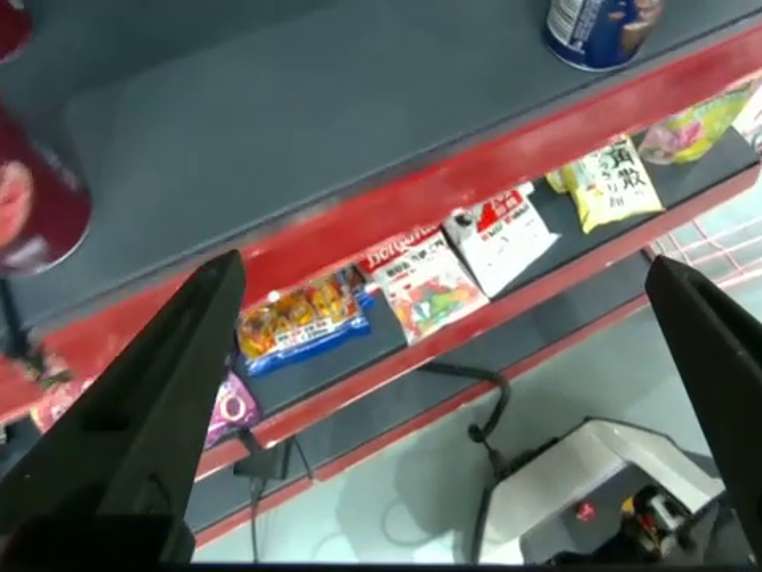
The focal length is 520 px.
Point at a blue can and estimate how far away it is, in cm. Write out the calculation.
Pixel: (596, 29)
Edge pixels: (543, 34), (646, 34)
Apparent span = 646 - 543 = 103 px
Physical span ≈ 6.2 cm
Depth = focal length · physical span / apparent span = 520 · 6.2 / 103 = 31.3 cm
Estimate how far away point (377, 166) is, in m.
0.30
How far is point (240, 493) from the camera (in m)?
0.98
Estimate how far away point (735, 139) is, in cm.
84.8
